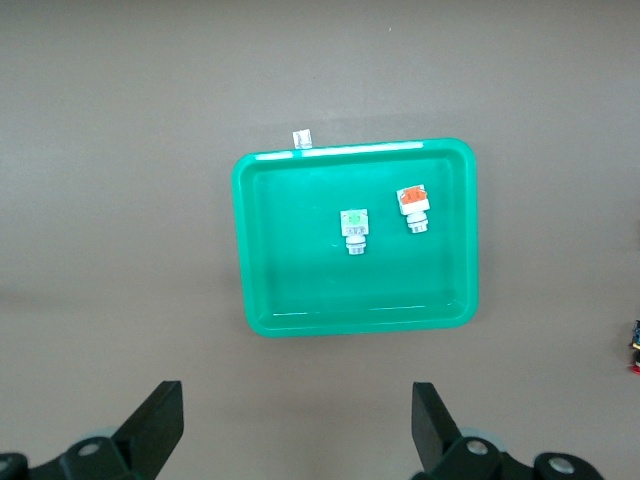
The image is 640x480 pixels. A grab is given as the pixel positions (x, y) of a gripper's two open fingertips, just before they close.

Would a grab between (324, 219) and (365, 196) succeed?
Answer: No

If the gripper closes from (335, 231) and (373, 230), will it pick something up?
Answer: Yes

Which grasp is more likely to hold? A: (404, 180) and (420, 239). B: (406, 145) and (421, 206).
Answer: A

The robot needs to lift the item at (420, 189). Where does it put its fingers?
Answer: [[393, 214], [433, 205]]

